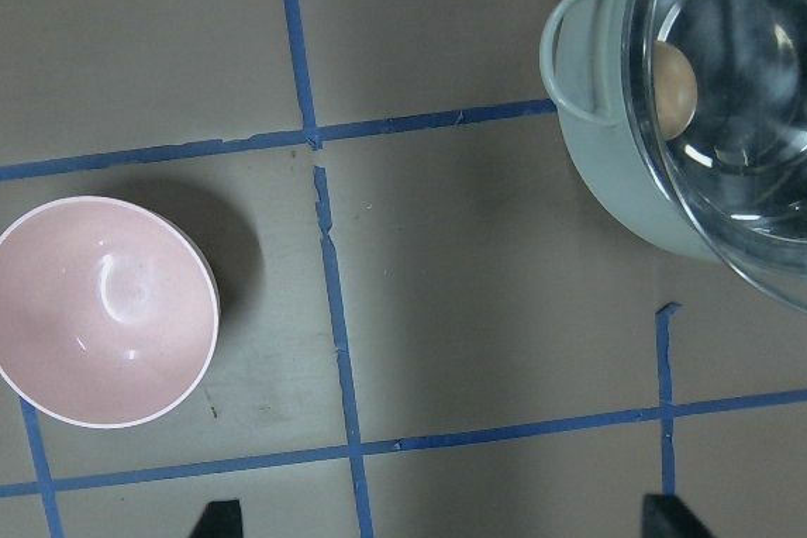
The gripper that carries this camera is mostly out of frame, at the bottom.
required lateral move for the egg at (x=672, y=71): right
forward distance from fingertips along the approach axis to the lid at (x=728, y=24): 0.275 m
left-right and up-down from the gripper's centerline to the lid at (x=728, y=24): right 0.201 m, up 0.190 m
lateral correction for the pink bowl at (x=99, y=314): left 0.219 m
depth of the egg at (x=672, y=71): 0.379 m
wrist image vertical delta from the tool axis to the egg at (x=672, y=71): up 0.154 m
